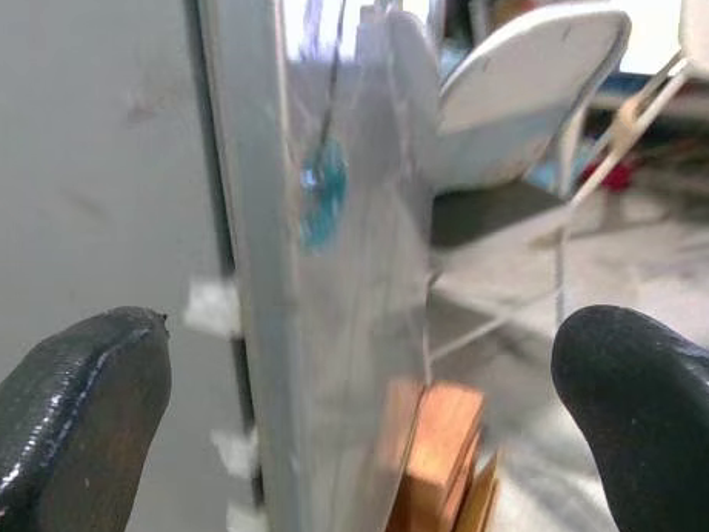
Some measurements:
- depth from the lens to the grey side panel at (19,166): 37 cm
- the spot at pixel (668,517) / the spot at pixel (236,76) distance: 28 cm
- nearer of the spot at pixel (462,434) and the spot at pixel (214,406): the spot at pixel (214,406)
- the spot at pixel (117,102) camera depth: 32 cm
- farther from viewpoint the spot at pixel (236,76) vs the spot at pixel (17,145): the spot at pixel (17,145)
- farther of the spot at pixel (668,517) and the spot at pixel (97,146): the spot at pixel (97,146)
